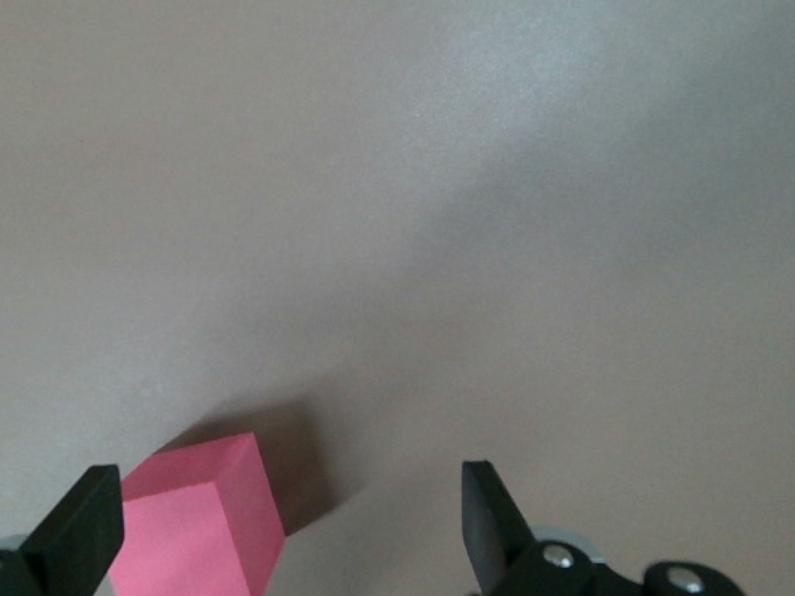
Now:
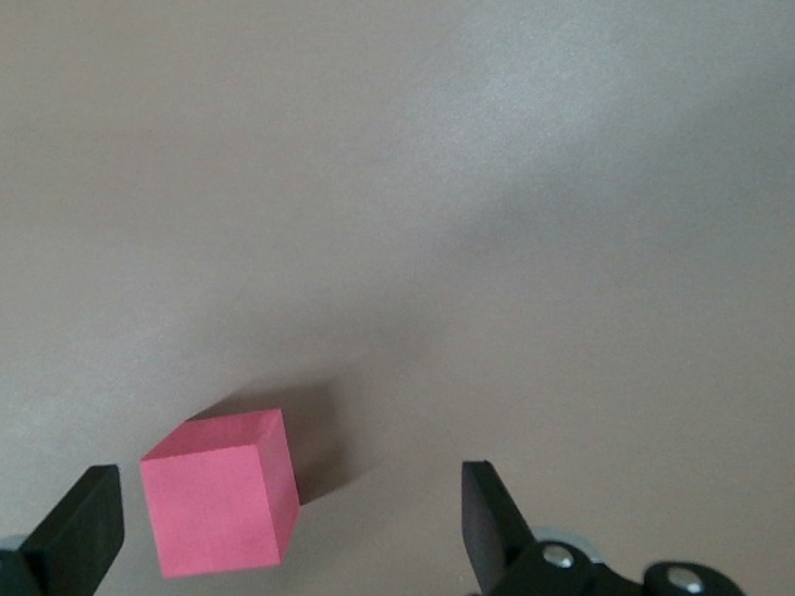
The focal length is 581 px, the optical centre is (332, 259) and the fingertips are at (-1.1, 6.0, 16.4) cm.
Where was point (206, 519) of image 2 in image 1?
[171, 568]
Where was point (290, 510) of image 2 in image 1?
[272, 545]
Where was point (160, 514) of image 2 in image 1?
[121, 566]
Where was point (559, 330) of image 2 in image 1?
[555, 318]
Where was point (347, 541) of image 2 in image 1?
[341, 572]
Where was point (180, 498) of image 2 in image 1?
[141, 547]
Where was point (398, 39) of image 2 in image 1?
[343, 10]
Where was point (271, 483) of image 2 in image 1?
[240, 521]
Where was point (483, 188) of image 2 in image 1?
[453, 165]
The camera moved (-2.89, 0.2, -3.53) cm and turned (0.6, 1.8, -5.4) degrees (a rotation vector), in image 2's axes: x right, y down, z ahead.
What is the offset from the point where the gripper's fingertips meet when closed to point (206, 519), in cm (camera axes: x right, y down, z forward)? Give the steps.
Same point in image 1: (171, 568)
Lens distortion: small
Corrected for the turn = (171, 568) rotated by (-0.6, -1.8, 5.4) degrees = (121, 561)
Shift in x = 121 - 206 = -85 px
Pixels from centre = 121 - 332 = -211 px
Depth = (focal length * move right - pixels from centre * move ahead) / shift = (581 * (-2.89) - (-211) * (-3.53)) / (-85) = (-1679.09 - 744.83) / (-85) = -2423.92 / (-85) = 28.5 cm
Right of the camera = (x - centre x) * depth / focal length = (206 - 332) * 28.5 / 581 = -6.2 cm
Down from the camera = (y - centre y) * depth / focal length = (519 - 259) * 28.5 / 581 = 12.8 cm
Offset = (right, down, depth) - fingertips = (-6.2, 12.8, 28.5) - (-1.1, 6.0, 16.4) = (-5.1, 6.8, 12.1) cm
Would closing now pinch that exact spot? no
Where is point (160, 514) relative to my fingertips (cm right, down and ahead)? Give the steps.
Same point in image 1: (121, 566)
Lens distortion: small
Corrected for the turn = (121, 566) rotated by (-0.6, -1.8, 5.4) degrees = (70, 555)
Shift in x = 70 - 160 = -90 px
Pixels from centre = 70 - 332 = -262 px
Depth = (focal length * move right - pixels from centre * move ahead) / shift = (581 * (-2.89) - (-262) * (-3.53)) / (-90) = (-1679.09 - 924.86) / (-90) = -2603.95 / (-90) = 28.9 cm
Right of the camera = (x - centre x) * depth / focal length = (160 - 332) * 28.9 / 581 = -8.6 cm
Down from the camera = (y - centre y) * depth / focal length = (514 - 259) * 28.9 / 581 = 12.7 cm
Offset = (right, down, depth) - fingertips = (-8.6, 12.7, 28.9) - (-1.1, 6.0, 16.4) = (-7.5, 6.7, 12.5) cm
Would closing now pinch that exact spot? no
